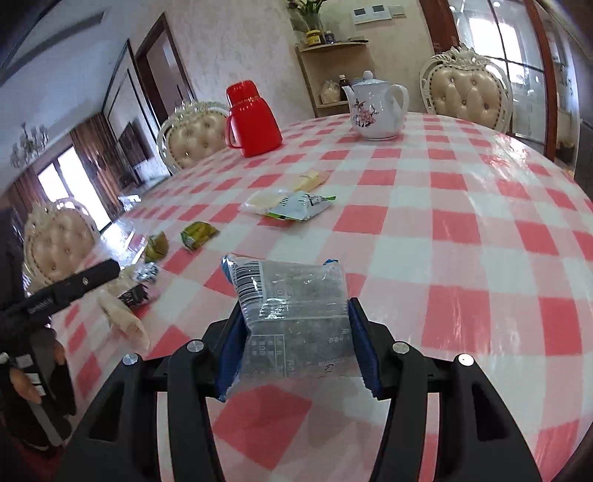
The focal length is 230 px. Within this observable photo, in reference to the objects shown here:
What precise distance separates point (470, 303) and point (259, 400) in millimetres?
172

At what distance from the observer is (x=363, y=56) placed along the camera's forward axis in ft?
3.159

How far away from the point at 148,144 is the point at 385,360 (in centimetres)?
354.4

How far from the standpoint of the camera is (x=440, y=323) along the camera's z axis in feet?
0.443

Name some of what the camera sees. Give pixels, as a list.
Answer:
- clear snack packet (292, 319)

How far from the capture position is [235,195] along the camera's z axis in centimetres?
42.5

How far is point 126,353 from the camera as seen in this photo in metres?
0.183

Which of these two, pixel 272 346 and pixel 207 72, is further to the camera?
pixel 207 72

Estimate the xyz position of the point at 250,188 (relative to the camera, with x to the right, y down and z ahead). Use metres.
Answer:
(-0.093, -0.114, 0.434)

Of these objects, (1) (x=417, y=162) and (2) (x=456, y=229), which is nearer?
(2) (x=456, y=229)

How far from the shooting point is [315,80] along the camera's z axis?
3.448ft

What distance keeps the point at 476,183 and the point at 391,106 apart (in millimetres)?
269

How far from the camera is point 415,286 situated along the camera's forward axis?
6.60 inches

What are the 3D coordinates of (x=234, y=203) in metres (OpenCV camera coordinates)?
(-0.113, -0.077, 0.394)

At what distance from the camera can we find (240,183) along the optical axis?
1.544ft

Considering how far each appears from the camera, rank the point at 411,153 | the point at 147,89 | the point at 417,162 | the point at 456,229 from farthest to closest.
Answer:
the point at 147,89 > the point at 411,153 > the point at 417,162 > the point at 456,229

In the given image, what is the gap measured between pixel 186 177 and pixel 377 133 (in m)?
0.637

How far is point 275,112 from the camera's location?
1.233 metres
